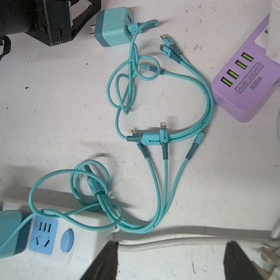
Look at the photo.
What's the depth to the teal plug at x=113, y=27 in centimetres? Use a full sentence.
The teal plug at x=113, y=27 lies at roughly 28.4 cm from the camera.
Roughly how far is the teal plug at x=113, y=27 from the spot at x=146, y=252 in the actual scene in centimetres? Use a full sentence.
The Euclidean distance from the teal plug at x=113, y=27 to the spot at x=146, y=252 measures 26.0 cm.
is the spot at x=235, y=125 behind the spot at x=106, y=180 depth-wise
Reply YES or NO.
NO
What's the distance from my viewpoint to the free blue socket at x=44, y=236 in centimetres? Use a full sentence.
The depth of the free blue socket at x=44, y=236 is 25.2 cm.
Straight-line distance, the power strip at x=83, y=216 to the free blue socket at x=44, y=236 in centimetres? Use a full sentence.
From the power strip at x=83, y=216 to the free blue socket at x=44, y=236 it is 4.9 cm.
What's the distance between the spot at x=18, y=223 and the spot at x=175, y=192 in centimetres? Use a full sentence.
The distance separating the spot at x=18, y=223 and the spot at x=175, y=192 is roughly 17.1 cm.
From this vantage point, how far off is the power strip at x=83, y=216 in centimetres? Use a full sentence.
In camera coordinates, the power strip at x=83, y=216 has a depth of 24.2 cm.
